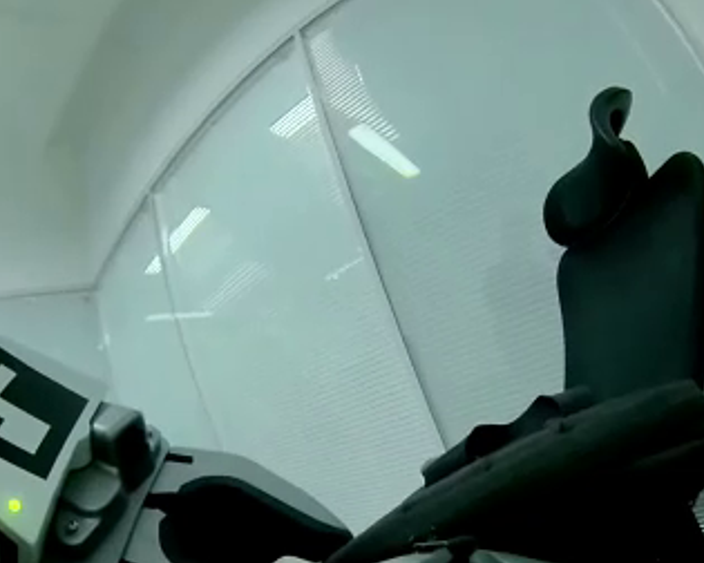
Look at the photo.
In this picture, how far from the camera is pixel (302,88)?
[a] 145 cm
[b] 286 cm
[c] 402 cm
[d] 204 cm

a

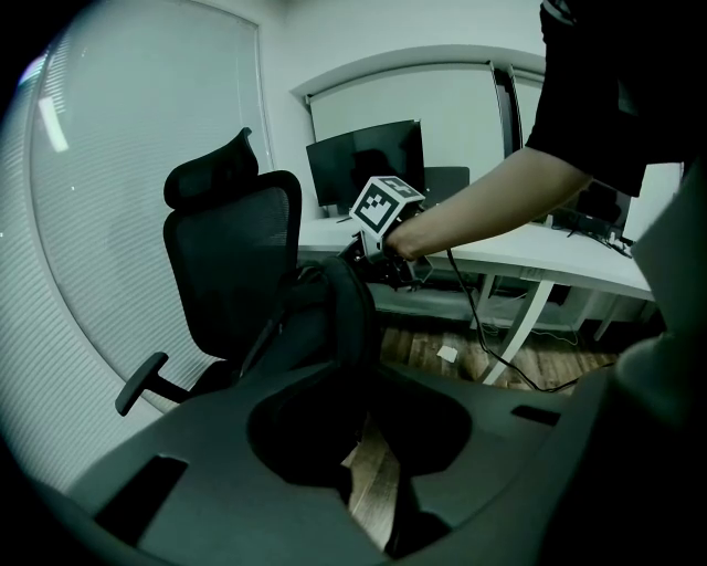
In this picture, how far from the camera is pixel (417,209)?
[a] 13 cm
[b] 7 cm
[c] 24 cm

c

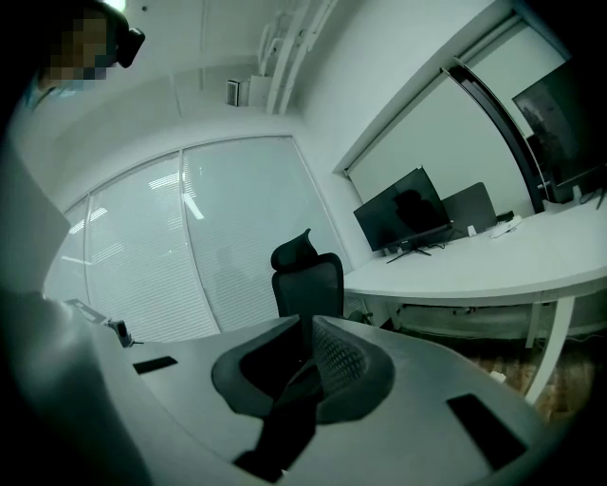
In this picture, how far from the camera is pixel (308,198)?
[a] 135 cm
[b] 577 cm
[c] 279 cm

a

